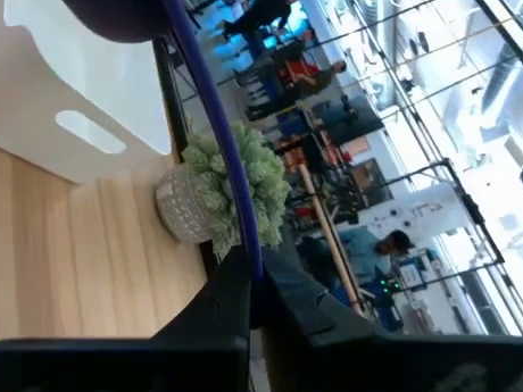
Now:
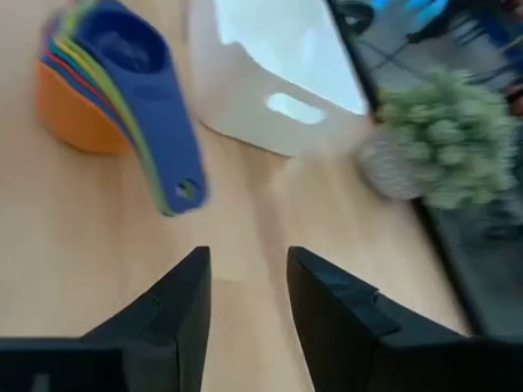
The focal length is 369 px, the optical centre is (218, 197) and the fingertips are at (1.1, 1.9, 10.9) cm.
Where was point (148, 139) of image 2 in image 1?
out of view
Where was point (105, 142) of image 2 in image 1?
out of view
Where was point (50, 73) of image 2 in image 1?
out of view
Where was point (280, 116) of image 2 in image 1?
[72, 137]
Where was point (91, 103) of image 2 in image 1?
out of view
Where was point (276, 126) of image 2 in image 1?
[66, 148]
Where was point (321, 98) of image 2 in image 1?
[123, 128]
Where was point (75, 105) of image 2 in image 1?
out of view
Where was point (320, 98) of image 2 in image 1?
[122, 128]
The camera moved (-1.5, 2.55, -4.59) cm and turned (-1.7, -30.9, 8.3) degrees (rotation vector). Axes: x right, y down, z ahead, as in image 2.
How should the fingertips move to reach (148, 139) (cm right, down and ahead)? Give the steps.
Match in image 1: out of view, so can't triangulate
Depth: about 19.8 cm
Right of the camera = (x - centre x) * depth / focal length = (148 - 218) * 19.8 / 369 = -3.8 cm
Down from the camera = (y - centre y) * depth / focal length = (139 - 197) * 19.8 / 369 = -3.1 cm
From the fingertips = (right, down, depth) - fingertips = (-3.8, -3.1, 19.8) - (1.1, 1.9, 10.9) = (-4.9, -5.0, 8.9) cm
Between the fingers? no
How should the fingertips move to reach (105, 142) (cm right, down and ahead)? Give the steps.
Match in image 1: out of view, so can't triangulate
Depth: about 24.2 cm
Right of the camera = (x - centre x) * depth / focal length = (105 - 218) * 24.2 / 369 = -7.4 cm
Down from the camera = (y - centre y) * depth / focal length = (142 - 197) * 24.2 / 369 = -3.6 cm
From the fingertips = (right, down, depth) - fingertips = (-7.4, -3.6, 24.2) - (1.1, 1.9, 10.9) = (-8.5, -5.5, 13.3) cm
Between the fingers? no
